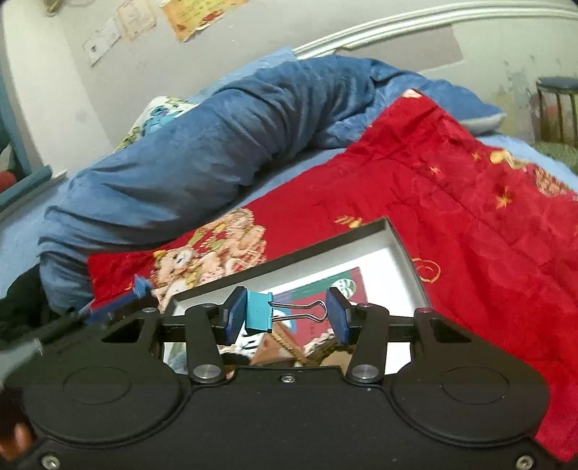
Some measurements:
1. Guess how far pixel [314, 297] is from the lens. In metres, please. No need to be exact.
0.28 m
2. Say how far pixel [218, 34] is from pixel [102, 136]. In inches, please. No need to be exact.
34 in
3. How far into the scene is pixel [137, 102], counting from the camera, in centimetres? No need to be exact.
113 cm
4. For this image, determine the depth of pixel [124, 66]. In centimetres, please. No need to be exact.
102 cm
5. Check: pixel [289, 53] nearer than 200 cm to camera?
yes
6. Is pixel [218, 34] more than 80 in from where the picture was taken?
no
